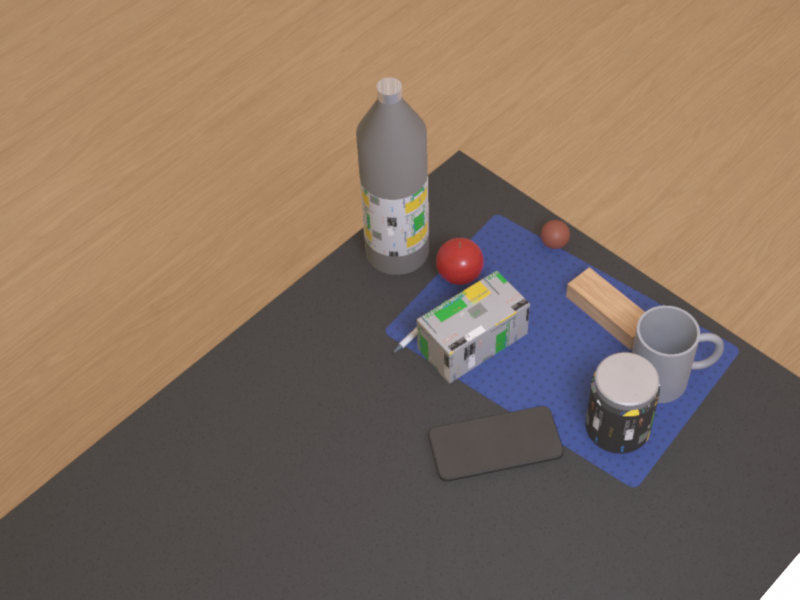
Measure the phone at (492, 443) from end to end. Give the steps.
Real size ≈ 15.8 cm
Opposite edges: (433, 455), (557, 431)
Size in the image = √((557 - 433)² + (455 - 431)²) = 126 px
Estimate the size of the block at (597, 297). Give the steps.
Real size ≈ 10.8 cm
Opposite edges: (574, 279), (635, 329)
Size in the image = √((635 - 574)² + (329 - 279)²) = 79 px
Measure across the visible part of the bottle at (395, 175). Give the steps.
Real size ≈ 8.6 cm
Opposite edges: (359, 176), (427, 175)
Size in the image = √((427 - 359)² + (176 - 175)²) = 68 px
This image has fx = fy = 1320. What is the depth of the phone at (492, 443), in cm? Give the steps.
Distance from the camera = focal length · real size / size in the image = 1320 · 15.8 / 126 = 165.5 cm
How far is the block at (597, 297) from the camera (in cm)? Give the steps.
Distance from the camera = focal length · real size / size in the image = 1320 · 10.8 / 79 = 180.5 cm
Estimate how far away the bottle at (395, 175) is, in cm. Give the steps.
Distance from the camera = focal length · real size / size in the image = 1320 · 8.6 / 68 = 166.9 cm
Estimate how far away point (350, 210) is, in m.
2.95
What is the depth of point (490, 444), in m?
1.62
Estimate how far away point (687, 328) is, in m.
1.63
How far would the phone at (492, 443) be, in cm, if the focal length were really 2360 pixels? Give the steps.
Distance from the camera = focal length · real size / size in the image = 2360 · 15.8 / 126 = 295.9 cm
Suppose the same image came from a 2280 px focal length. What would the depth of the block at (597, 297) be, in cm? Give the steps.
Distance from the camera = focal length · real size / size in the image = 2280 · 10.8 / 79 = 311.7 cm
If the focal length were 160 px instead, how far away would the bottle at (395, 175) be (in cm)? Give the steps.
Distance from the camera = focal length · real size / size in the image = 160 · 8.6 / 68 = 20.2 cm
